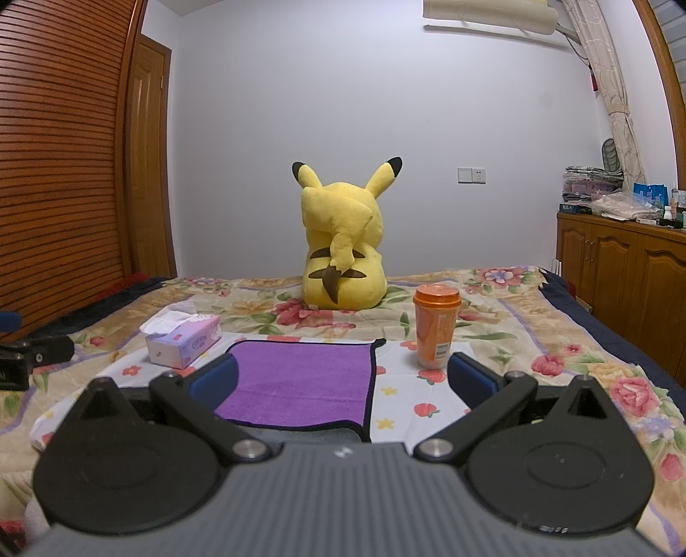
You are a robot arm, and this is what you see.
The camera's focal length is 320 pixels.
For the orange cup at <437, 302> to reach the yellow plush toy at <344, 275>, which depth direction relative to the camera is needed: farther or closer? -> farther
Against the lilac tissue box at <175, 348>, is the yellow plush toy at <344, 275> farther from or nearer to the camera? Reply farther or closer. -> farther
Relative to the orange cup at <437, 302>, tell me if the lilac tissue box at <175, 348> is right or left in the image. -> left
In the photo, is the yellow plush toy at <344, 275> further right or further left than the lilac tissue box at <175, 348>? -> right
